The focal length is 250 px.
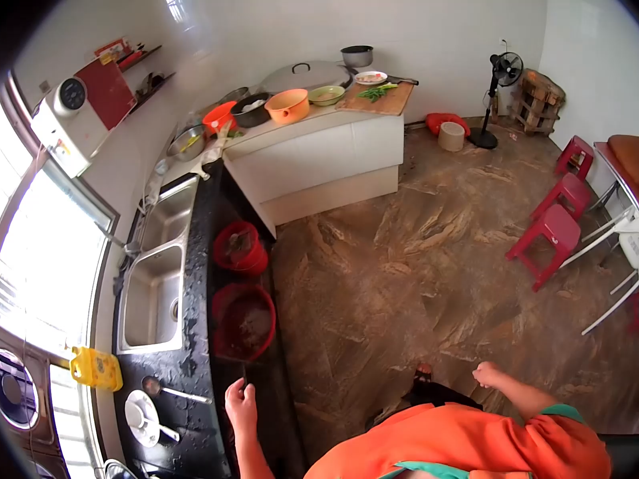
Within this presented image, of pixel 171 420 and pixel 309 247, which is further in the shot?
pixel 309 247

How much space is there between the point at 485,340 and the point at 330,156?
1395 millimetres

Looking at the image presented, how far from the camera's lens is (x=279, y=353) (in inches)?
50.42

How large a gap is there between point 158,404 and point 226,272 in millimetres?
808

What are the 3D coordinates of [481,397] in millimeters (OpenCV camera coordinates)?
(882, 875, 931)

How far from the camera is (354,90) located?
1138mm

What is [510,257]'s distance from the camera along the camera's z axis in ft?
4.095

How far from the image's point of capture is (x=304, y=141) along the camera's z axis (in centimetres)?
124.0

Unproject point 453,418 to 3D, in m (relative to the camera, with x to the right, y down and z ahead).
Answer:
(0.151, 0.205, 0.196)

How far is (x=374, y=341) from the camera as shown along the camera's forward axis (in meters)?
1.241

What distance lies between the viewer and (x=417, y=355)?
1.135 m

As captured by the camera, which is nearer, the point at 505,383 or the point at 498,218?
the point at 505,383

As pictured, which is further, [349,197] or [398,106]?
[349,197]

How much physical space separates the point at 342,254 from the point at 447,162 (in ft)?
4.123

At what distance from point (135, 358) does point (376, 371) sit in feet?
3.763

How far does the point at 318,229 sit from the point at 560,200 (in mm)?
1938

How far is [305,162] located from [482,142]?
1.888 metres

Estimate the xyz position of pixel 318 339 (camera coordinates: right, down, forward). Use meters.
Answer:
(-0.014, 0.568, 1.319)

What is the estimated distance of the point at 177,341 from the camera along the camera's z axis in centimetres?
64.9

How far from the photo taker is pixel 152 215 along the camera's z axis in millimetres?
1048

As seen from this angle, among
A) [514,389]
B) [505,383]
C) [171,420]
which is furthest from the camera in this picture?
[171,420]

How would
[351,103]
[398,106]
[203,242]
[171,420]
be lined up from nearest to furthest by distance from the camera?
[171,420], [203,242], [398,106], [351,103]

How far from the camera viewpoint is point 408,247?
1.485m
